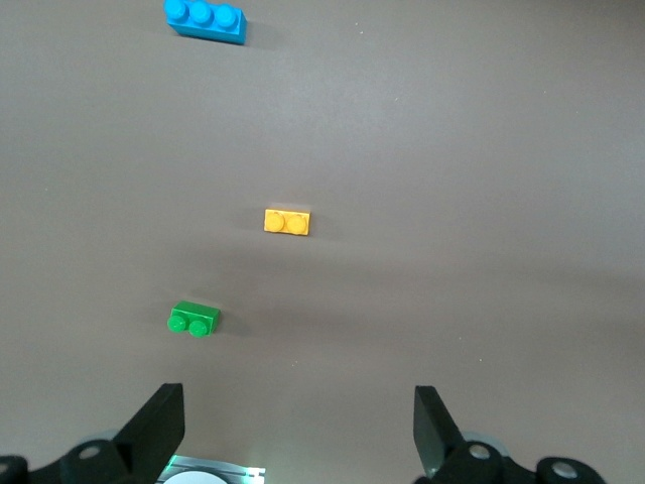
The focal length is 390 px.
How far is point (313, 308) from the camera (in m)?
0.616
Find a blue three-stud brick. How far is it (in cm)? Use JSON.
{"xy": [206, 19], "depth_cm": 48.9}
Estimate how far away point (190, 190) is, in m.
0.579
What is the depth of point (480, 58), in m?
0.546
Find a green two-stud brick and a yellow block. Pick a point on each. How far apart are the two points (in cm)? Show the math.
Green two-stud brick: pixel (196, 319), depth ≈ 57.2 cm
Yellow block: pixel (287, 223), depth ≈ 54.1 cm
Gap in the image plane ≈ 19.6 cm
Depth gap = 57.2 - 54.1 = 3.1 cm
Straight-line distance = sqrt(gap in the image plane^2 + depth gap^2) = sqrt(19.6^2 + 3.1^2) = 19.8 cm
